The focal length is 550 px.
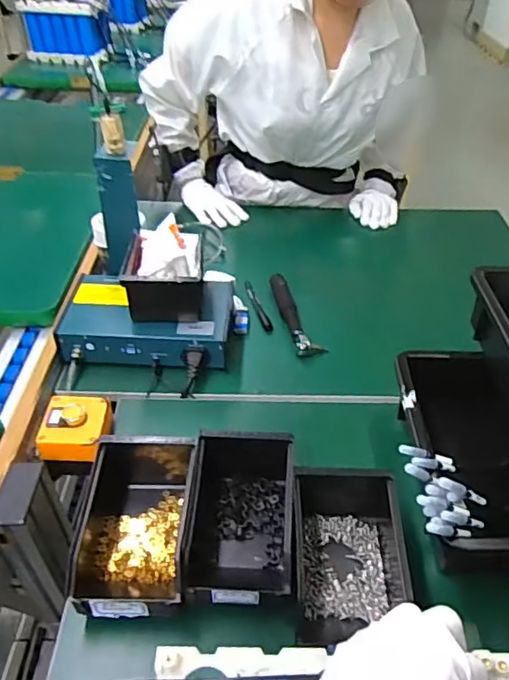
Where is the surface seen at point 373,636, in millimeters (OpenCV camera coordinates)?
(72, 177, 311)

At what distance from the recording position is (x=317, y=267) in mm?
1023

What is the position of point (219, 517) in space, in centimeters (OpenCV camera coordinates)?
(-3.8, 19.3, 58.5)

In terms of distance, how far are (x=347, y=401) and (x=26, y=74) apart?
5.341 feet

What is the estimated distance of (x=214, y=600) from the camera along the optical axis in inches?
19.35

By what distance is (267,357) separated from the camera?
2.678 feet

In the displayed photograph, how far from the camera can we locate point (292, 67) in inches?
39.58

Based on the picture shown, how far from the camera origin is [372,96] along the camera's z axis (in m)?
1.052

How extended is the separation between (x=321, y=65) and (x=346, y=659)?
0.962 m

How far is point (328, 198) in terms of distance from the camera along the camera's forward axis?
3.989ft

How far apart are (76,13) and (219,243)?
111.9cm

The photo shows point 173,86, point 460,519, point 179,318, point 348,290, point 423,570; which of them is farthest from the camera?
point 173,86

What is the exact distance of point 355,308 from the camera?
93.2 cm

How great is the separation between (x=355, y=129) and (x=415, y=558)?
0.800m

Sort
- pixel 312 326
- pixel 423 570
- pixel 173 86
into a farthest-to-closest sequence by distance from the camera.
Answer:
1. pixel 173 86
2. pixel 312 326
3. pixel 423 570

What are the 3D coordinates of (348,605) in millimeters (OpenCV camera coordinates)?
(92, 259, 511)

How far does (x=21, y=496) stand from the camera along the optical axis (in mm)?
581

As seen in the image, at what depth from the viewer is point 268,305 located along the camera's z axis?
35.69 inches

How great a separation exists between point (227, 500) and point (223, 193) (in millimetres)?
761

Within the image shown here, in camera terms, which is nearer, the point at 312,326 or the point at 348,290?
the point at 312,326

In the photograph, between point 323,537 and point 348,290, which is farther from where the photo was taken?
point 348,290

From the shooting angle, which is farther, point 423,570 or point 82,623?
point 423,570

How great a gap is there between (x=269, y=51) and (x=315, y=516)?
788 millimetres
